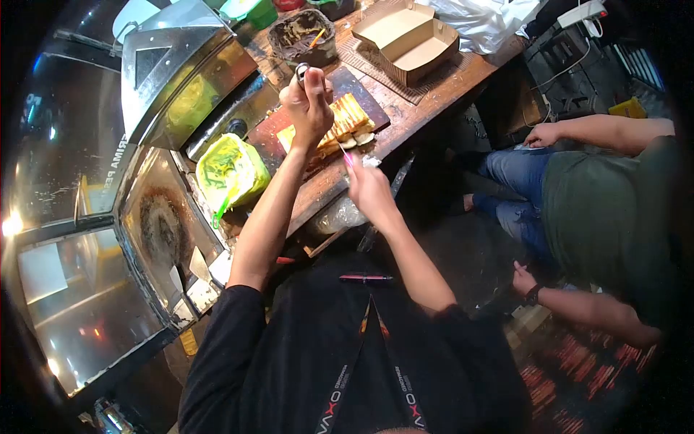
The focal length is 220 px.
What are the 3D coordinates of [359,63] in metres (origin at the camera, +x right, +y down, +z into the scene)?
(0.037, -0.372, 0.471)

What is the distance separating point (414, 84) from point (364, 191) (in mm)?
318

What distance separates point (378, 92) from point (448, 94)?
177 millimetres

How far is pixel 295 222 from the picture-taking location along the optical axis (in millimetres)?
522

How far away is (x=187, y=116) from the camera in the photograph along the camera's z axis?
43.2 centimetres

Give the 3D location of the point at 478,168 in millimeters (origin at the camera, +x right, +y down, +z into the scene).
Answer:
(854, -276, 1222)

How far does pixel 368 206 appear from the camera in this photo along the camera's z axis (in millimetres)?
376

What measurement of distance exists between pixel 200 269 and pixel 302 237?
36.5 centimetres

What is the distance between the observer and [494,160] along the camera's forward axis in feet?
2.588

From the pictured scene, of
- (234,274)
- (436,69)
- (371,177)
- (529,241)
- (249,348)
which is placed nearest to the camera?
(249,348)

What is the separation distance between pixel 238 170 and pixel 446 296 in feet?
1.814

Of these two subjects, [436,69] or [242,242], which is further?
[436,69]

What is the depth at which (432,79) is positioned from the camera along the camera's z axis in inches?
17.73

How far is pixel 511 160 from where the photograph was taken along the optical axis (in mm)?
678

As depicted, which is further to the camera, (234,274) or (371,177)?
(371,177)

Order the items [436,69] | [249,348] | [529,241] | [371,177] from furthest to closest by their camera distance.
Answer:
1. [529,241]
2. [436,69]
3. [371,177]
4. [249,348]

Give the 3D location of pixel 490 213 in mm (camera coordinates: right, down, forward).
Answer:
(963, 15, 1242)

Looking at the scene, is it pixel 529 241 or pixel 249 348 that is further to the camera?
pixel 529 241

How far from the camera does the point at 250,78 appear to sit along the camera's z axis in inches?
17.69

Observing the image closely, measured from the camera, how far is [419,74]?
447 millimetres

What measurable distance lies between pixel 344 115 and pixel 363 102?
0.085 m

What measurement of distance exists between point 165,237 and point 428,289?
0.845m

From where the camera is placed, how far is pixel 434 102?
459 mm
